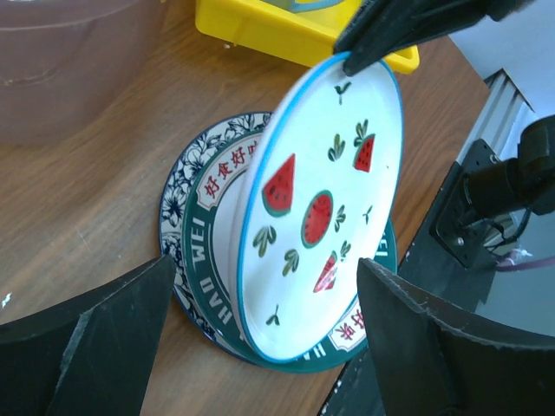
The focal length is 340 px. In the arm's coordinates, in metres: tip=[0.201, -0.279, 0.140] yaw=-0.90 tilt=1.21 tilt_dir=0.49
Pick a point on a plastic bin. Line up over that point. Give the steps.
Plastic bin: at (301, 38)
Where the gripper would land: (208, 288)
Gap right in the picture: about 0.066 m
Gap up in the picture: about 0.233 m
Picture right, in the arm's axes = (cos(yaw), sin(yaw)) = (cos(-0.90), sin(-0.90)) = (0.622, -0.783)
Picture up, in the arm's axes = (-sin(yaw), cos(yaw)) = (0.783, 0.622)
Move = gap right * picture right + gap up * picture up = 0.066 * (0.622, -0.783) + 0.233 * (0.783, 0.622) = (0.223, 0.093) m
Target = tip + move = (0.201, -0.279) + (0.223, 0.093) = (0.424, -0.186) m
Distance to move = sqrt(0.223^2 + 0.093^2) = 0.242 m
Lined up already (within 0.02 m)? 0.242 >= 0.02, so no
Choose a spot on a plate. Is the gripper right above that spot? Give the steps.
Plate: at (315, 201)
Where the gripper would land: (208, 288)
Gap right in the picture: about 0.052 m
Gap up in the picture: about 0.053 m
Picture right, in the arm's axes = (cos(yaw), sin(yaw)) = (cos(-0.90), sin(-0.90)) = (0.622, -0.783)
Picture up, in the arm's axes = (-sin(yaw), cos(yaw)) = (0.783, 0.622)
Move = gap right * picture right + gap up * picture up = 0.052 * (0.622, -0.783) + 0.053 * (0.783, 0.622) = (0.074, -0.008) m
Target = tip + move = (0.201, -0.279) + (0.074, -0.008) = (0.275, -0.287) m
Distance to move = sqrt(0.074^2 + (-0.008)^2) = 0.074 m
Lined up (within 0.02 m)? 0.074 >= 0.02, so no
